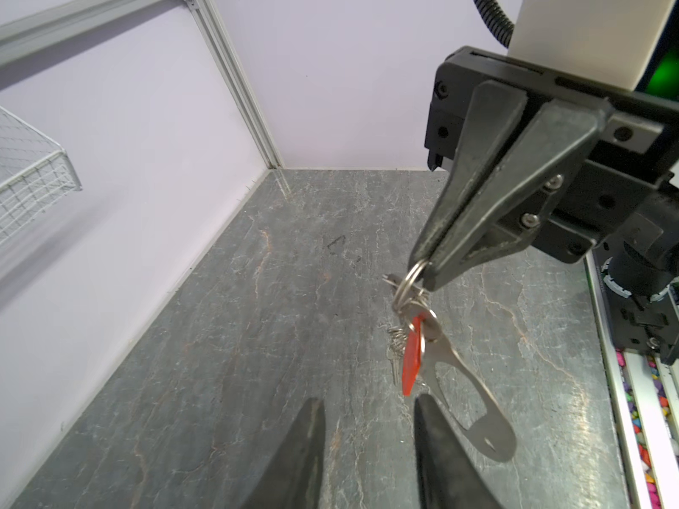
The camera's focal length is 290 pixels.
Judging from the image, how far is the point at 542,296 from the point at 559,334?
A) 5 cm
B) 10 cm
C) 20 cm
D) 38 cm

A

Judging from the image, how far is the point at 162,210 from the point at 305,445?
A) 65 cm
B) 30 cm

A

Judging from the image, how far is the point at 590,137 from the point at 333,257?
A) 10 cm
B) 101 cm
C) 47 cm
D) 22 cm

C

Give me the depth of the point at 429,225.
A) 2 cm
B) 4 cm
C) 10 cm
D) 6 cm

C

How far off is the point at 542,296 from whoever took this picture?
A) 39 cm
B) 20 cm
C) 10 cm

A

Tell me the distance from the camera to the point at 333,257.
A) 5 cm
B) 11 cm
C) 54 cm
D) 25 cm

C

